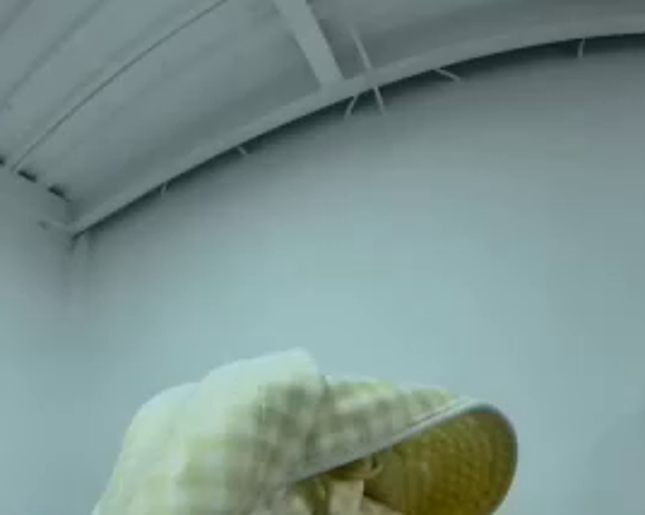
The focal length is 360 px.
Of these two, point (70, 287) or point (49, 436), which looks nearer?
point (49, 436)

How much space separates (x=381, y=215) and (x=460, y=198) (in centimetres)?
31.3

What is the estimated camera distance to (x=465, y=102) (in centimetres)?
169.9

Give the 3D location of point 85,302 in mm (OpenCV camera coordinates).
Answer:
(-1408, 201, 1886)

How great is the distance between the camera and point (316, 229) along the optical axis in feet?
5.322

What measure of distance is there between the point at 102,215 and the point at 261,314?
1.272 meters

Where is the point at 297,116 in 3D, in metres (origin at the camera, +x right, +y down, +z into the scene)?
(-0.096, -0.663, 1.782)

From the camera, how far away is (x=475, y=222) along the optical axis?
144.7 centimetres

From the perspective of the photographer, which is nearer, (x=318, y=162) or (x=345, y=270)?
(x=345, y=270)

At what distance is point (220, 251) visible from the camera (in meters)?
1.725

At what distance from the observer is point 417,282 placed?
4.599ft

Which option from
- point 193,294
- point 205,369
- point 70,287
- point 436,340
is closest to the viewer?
point 436,340

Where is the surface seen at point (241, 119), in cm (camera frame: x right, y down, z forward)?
(-35.4, -67.8, 177.8)

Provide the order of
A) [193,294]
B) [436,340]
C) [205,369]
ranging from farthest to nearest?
[193,294], [205,369], [436,340]

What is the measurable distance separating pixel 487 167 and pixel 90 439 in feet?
7.360

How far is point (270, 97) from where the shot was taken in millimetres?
1773

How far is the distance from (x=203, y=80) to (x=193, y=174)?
0.526m

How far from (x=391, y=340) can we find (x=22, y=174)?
219.8 cm

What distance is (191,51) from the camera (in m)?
1.561

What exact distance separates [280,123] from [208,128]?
36.5 cm

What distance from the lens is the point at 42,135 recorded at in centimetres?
159.0

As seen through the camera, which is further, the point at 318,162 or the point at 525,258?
the point at 318,162

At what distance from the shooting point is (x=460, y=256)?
1406 millimetres
